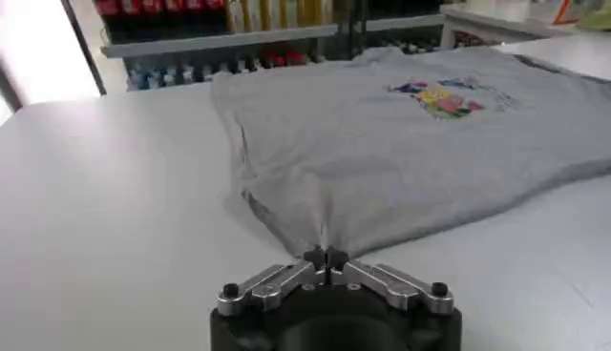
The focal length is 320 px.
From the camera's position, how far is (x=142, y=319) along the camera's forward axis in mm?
194

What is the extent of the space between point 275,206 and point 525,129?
326 millimetres

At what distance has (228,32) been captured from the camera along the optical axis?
1211 mm

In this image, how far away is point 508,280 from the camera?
0.686ft

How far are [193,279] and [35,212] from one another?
180 mm

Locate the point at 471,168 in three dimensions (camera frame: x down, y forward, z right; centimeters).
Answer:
(-1.1, 31.5, 16.6)

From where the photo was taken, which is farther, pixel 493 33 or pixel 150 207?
pixel 493 33

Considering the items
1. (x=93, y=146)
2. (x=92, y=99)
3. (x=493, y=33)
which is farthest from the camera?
(x=493, y=33)

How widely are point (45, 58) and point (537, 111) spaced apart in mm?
2132

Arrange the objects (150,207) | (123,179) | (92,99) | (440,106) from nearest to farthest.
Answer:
(150,207), (123,179), (440,106), (92,99)

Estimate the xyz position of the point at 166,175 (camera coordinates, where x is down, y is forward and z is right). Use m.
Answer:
(-0.004, 0.322, -0.143)

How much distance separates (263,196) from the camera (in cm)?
28.0

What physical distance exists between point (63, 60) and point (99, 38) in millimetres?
264

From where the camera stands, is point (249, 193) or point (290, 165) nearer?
point (249, 193)

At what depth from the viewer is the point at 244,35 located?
3.969ft

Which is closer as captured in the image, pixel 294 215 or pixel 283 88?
pixel 294 215

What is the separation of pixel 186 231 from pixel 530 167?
332 millimetres

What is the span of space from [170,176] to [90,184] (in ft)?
0.26

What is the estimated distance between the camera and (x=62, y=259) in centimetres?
23.5

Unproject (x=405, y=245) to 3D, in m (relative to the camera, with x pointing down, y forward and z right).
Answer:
(0.050, 0.237, 0.074)

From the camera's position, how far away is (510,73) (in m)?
0.55

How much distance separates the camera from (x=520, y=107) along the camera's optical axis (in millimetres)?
433

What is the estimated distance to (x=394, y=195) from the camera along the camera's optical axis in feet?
0.92
